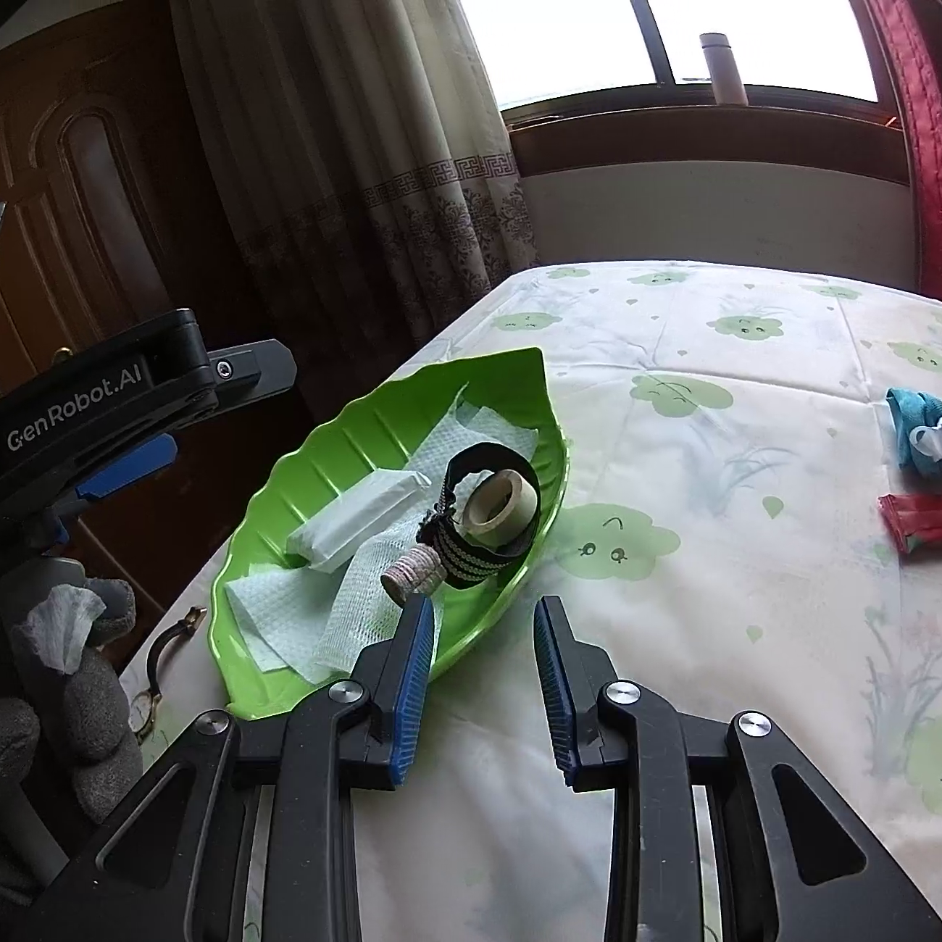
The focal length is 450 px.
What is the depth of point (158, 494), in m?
1.01
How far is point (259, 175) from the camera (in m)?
0.78
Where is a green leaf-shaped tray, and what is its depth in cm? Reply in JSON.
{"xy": [348, 435], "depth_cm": 27.7}
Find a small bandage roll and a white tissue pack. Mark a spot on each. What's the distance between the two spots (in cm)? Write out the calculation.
Small bandage roll: at (415, 572), depth ≈ 16.2 cm
White tissue pack: at (356, 517), depth ≈ 20.9 cm
Gap in the image plane ≈ 4.0 cm
Depth gap = 20.9 - 16.2 = 4.7 cm
Straight-line distance = √(gap in the image plane² + depth gap²) = √(4.0² + 4.7²) = 6.2 cm
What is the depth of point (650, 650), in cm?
15.8
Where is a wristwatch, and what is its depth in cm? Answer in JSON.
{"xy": [153, 688], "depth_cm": 20.2}
